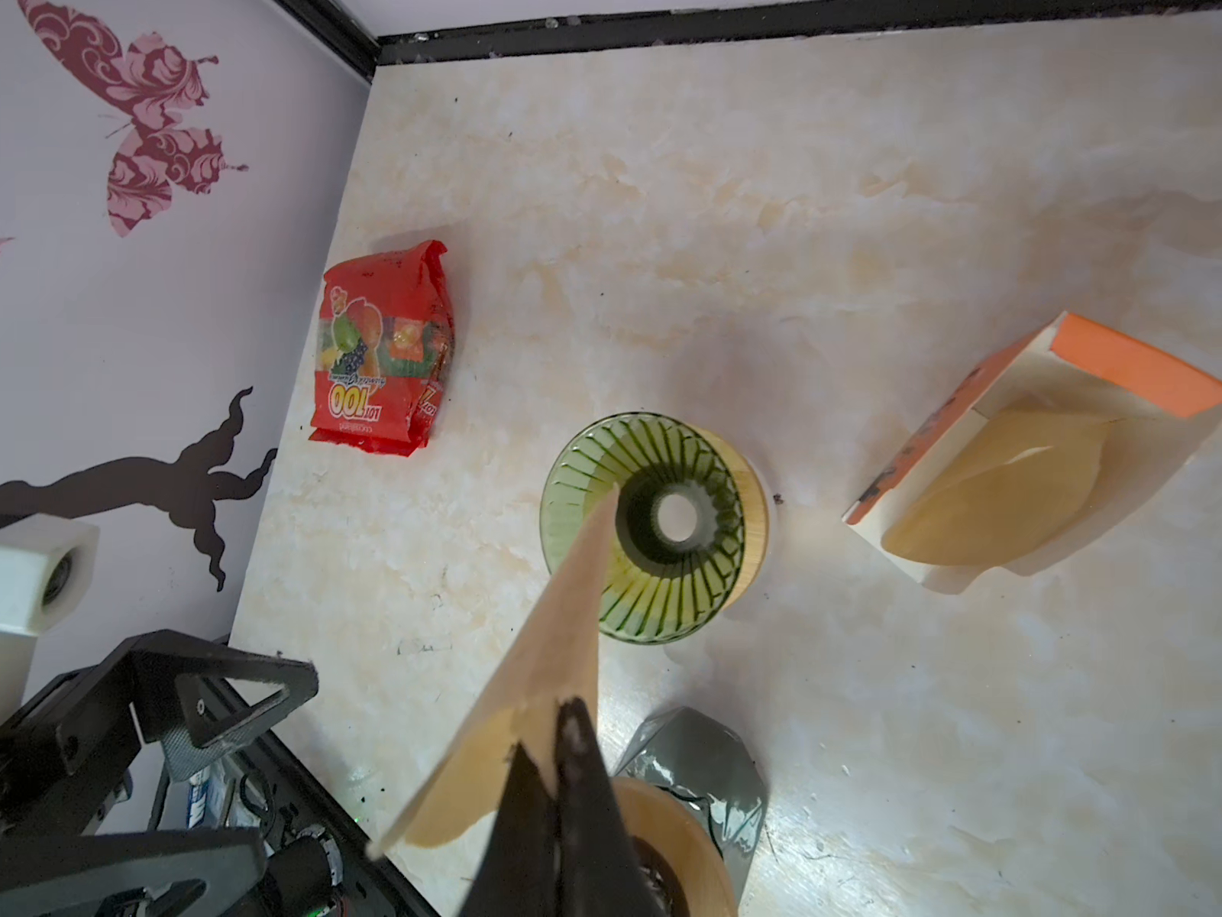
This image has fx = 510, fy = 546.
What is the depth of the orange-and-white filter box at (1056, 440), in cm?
22.0
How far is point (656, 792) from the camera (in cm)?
26.3
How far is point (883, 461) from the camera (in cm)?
31.0
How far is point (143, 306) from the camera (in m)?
0.53
